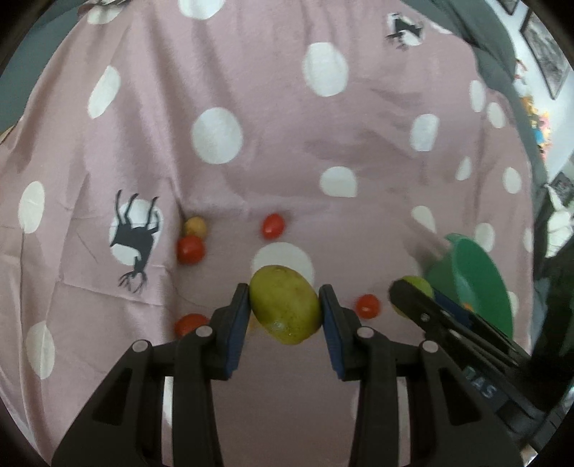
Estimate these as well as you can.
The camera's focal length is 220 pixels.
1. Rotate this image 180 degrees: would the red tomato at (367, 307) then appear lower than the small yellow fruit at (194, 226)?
no
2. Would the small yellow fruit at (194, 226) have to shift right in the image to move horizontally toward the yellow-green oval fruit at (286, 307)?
yes
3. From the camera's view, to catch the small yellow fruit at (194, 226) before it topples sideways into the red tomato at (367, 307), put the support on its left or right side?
right
